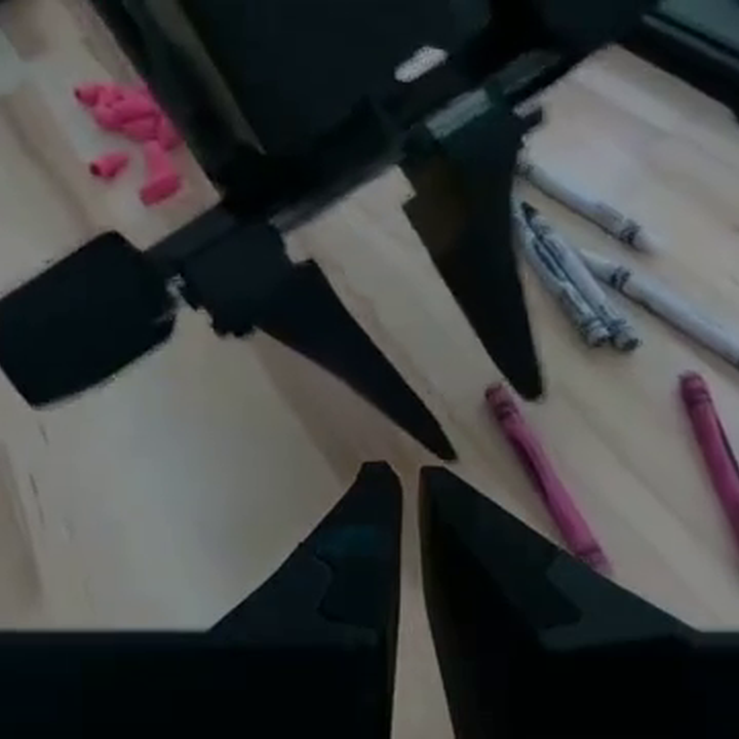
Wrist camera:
Is the maroon crayon at column 711, row 440 closer to the image's right edge than to its left edge? -> yes
If I pad the canvas so the maroon crayon at column 711, row 440 ends up centred, which side needs no padding, right or left? -> left
